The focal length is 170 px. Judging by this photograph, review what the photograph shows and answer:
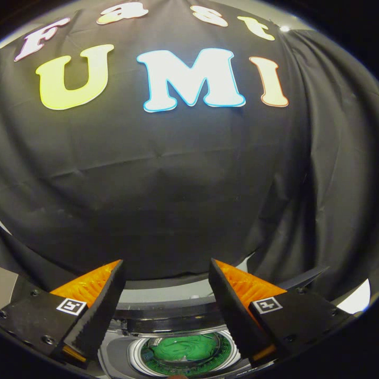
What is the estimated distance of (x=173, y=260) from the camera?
0.879 metres

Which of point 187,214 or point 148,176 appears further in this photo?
point 187,214

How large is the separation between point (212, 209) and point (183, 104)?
508 mm

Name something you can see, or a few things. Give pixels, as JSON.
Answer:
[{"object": "washing machine", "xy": [165, 318]}, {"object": "green clothes", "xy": [191, 346]}]

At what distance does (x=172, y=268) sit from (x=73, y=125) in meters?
0.997

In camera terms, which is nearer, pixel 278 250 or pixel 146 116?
pixel 146 116

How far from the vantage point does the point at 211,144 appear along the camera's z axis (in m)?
0.602

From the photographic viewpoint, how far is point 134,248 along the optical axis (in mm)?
771

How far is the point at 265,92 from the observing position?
535mm

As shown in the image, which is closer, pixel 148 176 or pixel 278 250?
pixel 148 176

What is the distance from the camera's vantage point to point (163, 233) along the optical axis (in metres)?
0.755

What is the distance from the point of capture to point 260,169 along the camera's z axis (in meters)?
0.720

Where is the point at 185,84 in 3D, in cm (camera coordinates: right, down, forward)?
(0.1, -41.3, 47.3)

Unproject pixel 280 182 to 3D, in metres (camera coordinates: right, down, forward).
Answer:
(0.493, -0.045, 0.814)

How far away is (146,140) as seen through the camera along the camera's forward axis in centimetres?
55.1

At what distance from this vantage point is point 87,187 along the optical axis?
57.1 cm

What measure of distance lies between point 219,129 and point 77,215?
2.347ft

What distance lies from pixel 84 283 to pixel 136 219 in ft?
2.052
